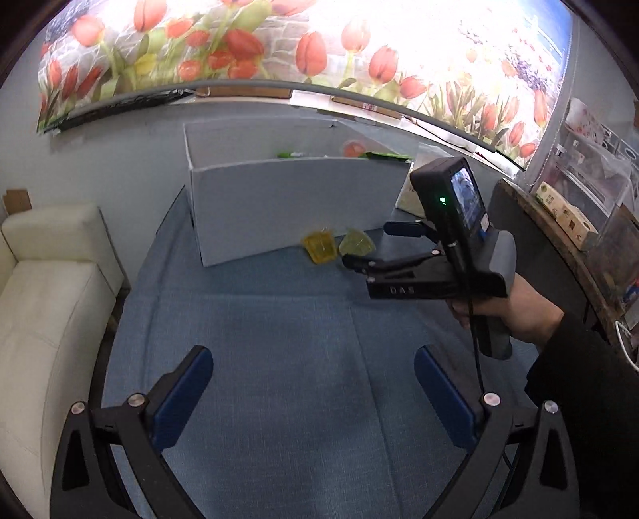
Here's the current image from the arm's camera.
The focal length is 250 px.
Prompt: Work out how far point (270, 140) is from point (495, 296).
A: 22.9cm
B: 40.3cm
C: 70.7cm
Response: B

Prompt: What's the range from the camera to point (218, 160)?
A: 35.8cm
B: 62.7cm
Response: A

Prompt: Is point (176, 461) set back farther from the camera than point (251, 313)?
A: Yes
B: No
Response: B

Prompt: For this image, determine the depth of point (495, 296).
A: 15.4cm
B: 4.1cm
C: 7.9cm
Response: A

